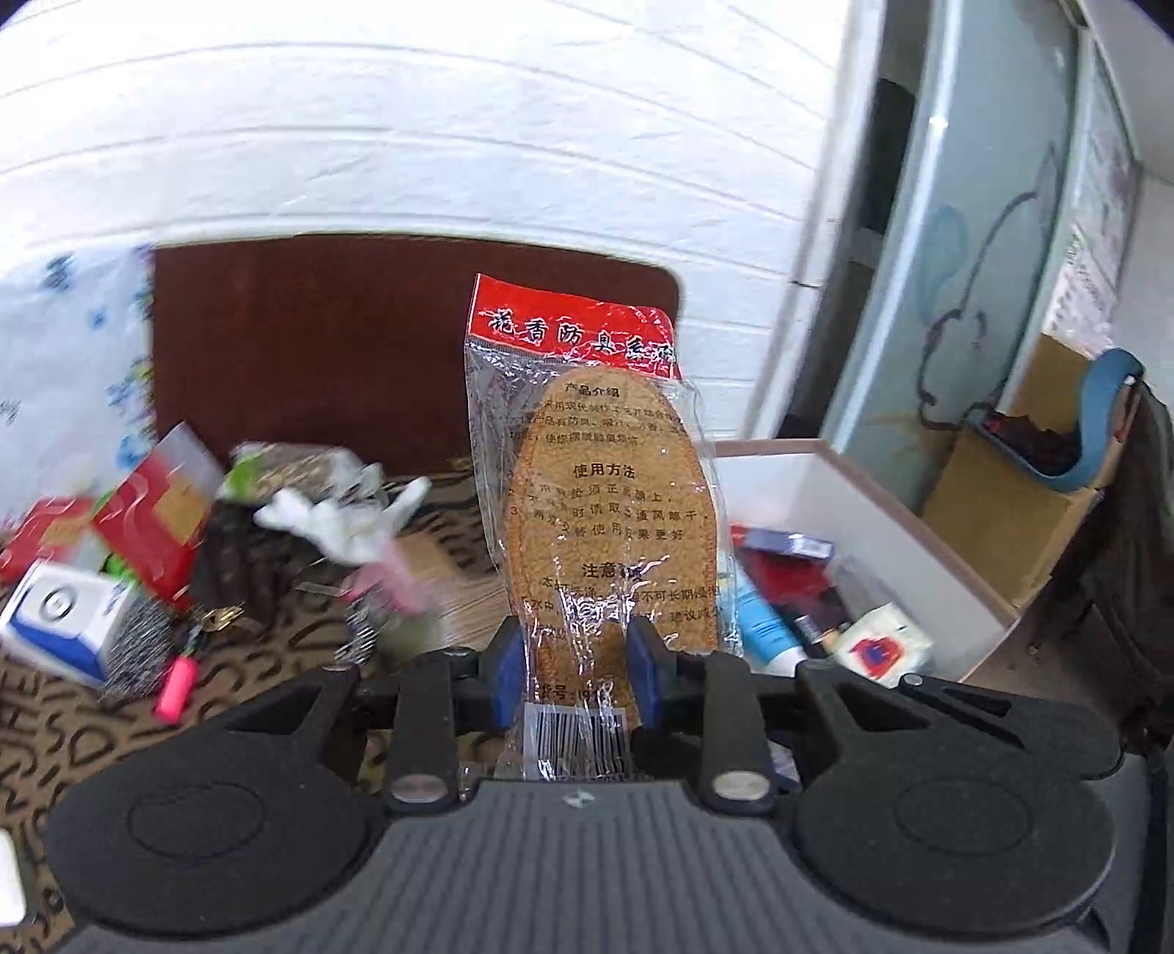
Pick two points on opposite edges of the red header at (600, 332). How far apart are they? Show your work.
True span ≈ 8.5 cm
Endpoints: (471, 307), (673, 347)
Apparent span = √((673 − 471)² + (347 − 307)²) = 206 px
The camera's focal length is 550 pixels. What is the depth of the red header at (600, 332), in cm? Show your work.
Depth = focal length × true span / apparent span = 550 × 8.5 / 206 = 22.7 cm
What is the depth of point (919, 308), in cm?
73.8
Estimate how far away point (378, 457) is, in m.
0.483
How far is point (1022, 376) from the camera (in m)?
1.009
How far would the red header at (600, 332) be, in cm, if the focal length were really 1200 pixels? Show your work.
Depth = focal length × true span / apparent span = 1200 × 8.5 / 206 = 49.5 cm
